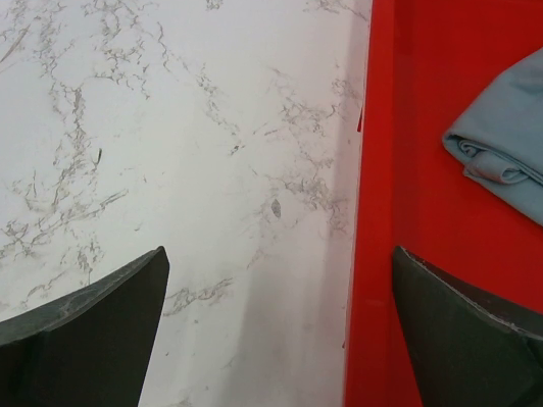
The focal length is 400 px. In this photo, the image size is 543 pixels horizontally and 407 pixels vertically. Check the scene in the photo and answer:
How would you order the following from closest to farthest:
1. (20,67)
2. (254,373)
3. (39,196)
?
(254,373) < (39,196) < (20,67)

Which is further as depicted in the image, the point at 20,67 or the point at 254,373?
the point at 20,67

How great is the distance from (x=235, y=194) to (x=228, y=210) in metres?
0.013

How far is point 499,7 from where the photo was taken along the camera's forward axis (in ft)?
1.194

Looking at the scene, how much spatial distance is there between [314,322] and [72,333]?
147 mm

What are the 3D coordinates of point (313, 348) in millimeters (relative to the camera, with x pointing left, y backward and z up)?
(-22, -204, -75)

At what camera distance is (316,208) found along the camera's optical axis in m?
0.249

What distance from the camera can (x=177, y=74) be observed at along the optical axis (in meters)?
0.317

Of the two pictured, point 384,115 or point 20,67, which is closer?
point 384,115

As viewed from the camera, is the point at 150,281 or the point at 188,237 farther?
the point at 188,237

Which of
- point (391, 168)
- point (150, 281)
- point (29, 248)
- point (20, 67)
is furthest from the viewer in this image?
point (20, 67)

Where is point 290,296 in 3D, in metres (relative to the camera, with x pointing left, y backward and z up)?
(-0.010, -0.219, -0.051)

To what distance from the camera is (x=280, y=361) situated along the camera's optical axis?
201mm

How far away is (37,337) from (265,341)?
145 millimetres

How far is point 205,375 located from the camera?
0.197m

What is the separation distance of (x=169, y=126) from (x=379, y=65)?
152 mm

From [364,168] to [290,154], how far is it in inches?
4.26

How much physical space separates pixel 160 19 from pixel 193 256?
23.7cm

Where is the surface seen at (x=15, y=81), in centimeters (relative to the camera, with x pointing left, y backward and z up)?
(19.8, -31.2, 9.5)

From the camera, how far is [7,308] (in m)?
0.215

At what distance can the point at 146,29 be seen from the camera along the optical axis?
0.349m

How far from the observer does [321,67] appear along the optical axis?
322 mm

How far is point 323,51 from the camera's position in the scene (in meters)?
0.333
